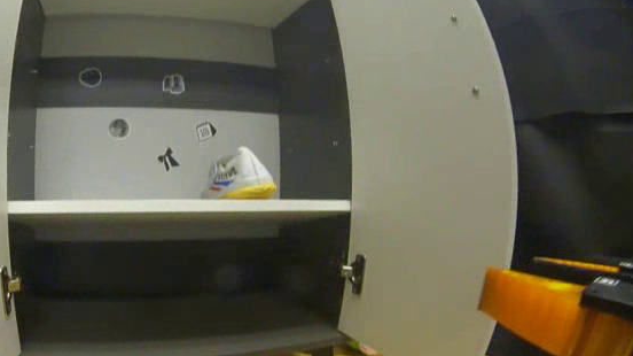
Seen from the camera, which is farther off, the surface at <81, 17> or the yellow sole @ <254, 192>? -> surface at <81, 17>
